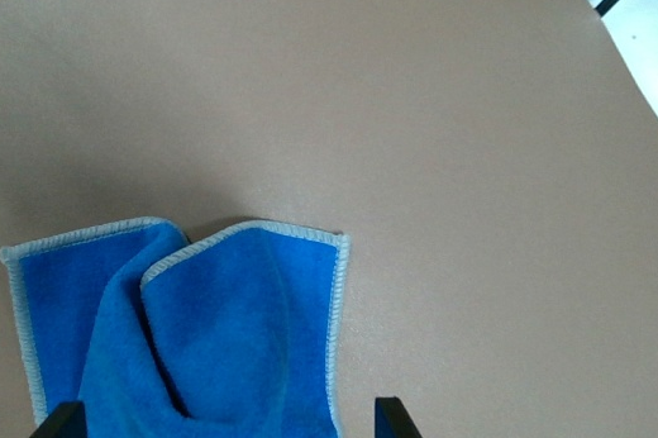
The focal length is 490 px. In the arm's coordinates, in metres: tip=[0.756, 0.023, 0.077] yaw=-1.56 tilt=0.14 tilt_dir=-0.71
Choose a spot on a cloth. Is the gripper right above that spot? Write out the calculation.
Cloth: pixel (195, 348)
Where the gripper would land: (229, 366)
Error right in the image ~ -0.014 m
Error up in the image ~ 0.008 m
Image right, in the arm's axes = (cos(yaw), sin(yaw)) = (cos(-1.56), sin(-1.56)) = (0.011, -1.000)
Image up, in the arm's axes = (-sin(yaw), cos(yaw)) = (1.000, 0.011)
Move = error right * image right + error up * image up = -0.014 * (0.011, -1.000) + 0.008 * (1.000, 0.011) = (0.008, 0.014) m
New position = tip + move = (0.756, 0.023) + (0.008, 0.014) = (0.764, 0.037) m
Distance to move = sqrt(0.008**2 + 0.014**2) = 0.016 m
Lined up (within 0.02 m)? 0.016 < 0.02, so yes
